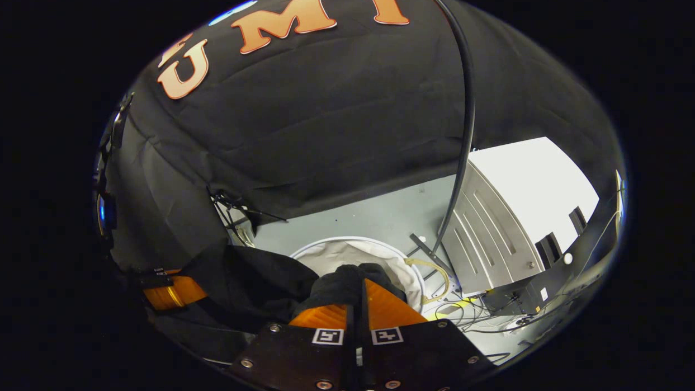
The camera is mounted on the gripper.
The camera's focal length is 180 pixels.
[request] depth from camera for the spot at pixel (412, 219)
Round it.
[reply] 91 cm.
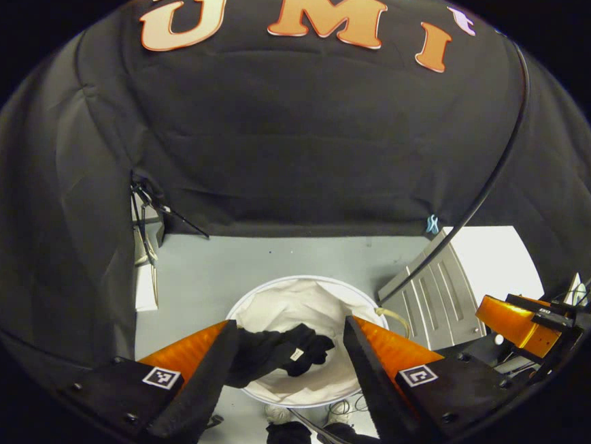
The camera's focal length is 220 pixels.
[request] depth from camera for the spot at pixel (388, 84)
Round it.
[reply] 59 cm.
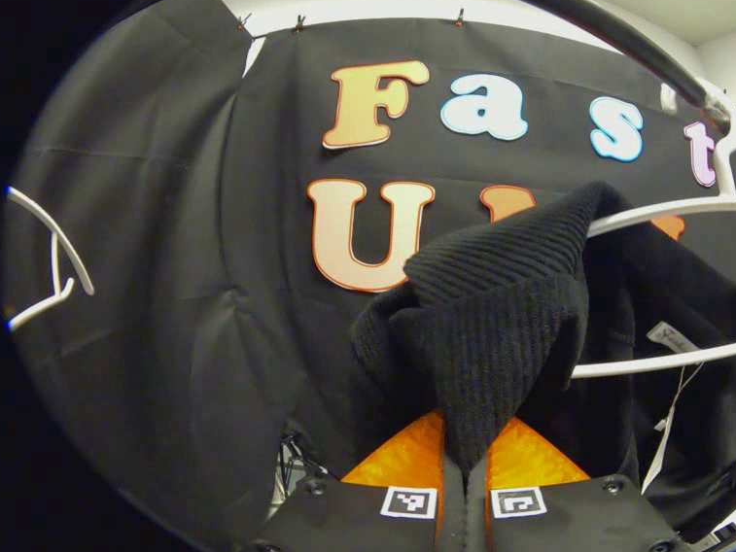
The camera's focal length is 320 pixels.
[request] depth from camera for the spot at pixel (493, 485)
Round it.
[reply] 7 cm.
